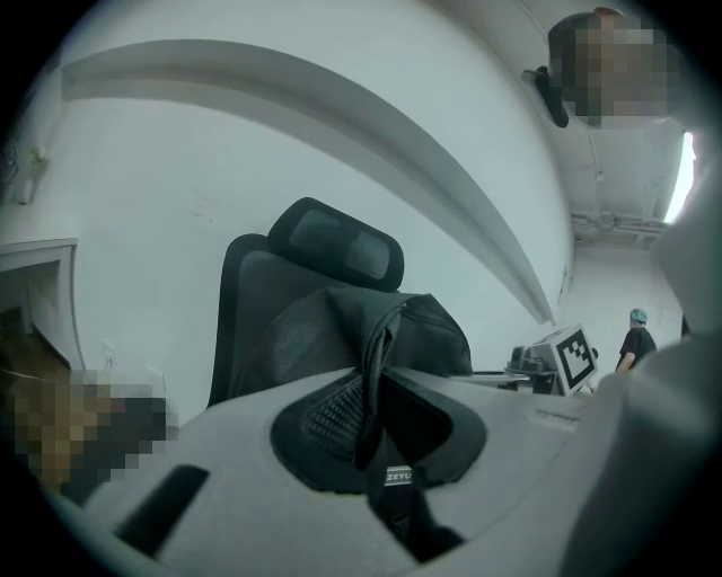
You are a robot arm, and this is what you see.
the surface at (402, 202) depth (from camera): 59.4 cm
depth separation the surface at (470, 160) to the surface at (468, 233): 30.5 cm
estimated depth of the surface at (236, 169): 36.9 cm
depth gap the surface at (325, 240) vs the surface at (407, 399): 37.1 cm
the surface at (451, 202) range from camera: 68.5 cm
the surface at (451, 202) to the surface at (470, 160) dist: 23.1 cm
